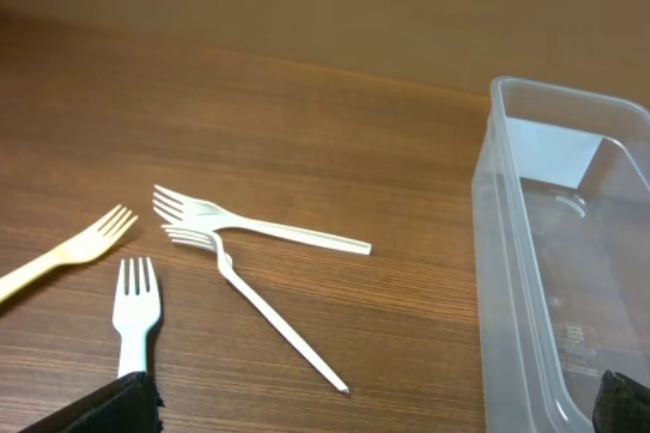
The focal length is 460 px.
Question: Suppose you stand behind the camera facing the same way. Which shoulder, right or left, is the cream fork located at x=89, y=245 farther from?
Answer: Right.

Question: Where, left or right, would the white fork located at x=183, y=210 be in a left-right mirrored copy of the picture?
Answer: Right.

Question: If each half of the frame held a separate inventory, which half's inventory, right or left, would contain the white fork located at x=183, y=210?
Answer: Left.

